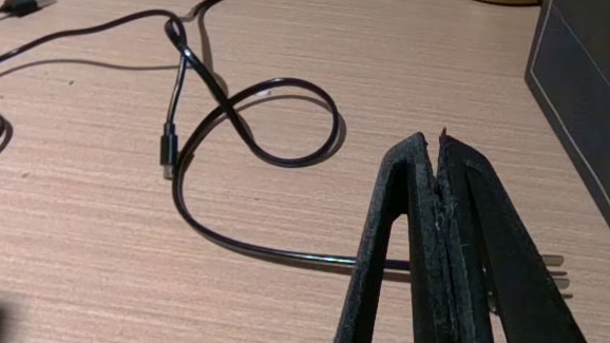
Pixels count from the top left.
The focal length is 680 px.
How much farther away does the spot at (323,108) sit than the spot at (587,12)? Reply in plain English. 8.3 cm.
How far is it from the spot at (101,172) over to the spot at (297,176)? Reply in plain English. Best guess: 9.9 cm.
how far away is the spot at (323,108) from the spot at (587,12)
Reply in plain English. Best guess: 15.2 cm.
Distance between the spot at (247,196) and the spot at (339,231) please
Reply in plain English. Approximately 5.1 cm.
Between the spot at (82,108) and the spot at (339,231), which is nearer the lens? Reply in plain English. It's the spot at (339,231).
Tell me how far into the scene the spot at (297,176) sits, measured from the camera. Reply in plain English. I'd estimate 35.0 cm.
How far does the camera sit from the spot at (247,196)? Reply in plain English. Depth: 34.1 cm.
